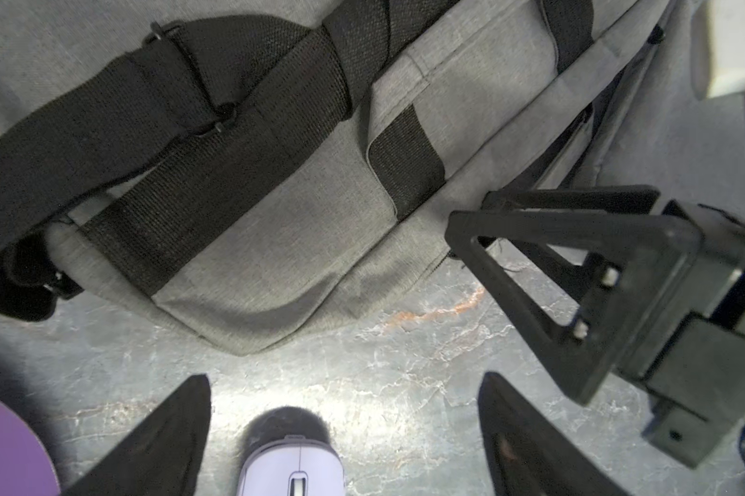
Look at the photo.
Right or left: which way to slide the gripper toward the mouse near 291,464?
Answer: left
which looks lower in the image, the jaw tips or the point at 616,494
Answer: the point at 616,494
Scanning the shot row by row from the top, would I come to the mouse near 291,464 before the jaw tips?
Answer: no
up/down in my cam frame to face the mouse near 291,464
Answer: down
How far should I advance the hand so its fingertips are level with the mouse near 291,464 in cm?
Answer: 3.3 centimeters
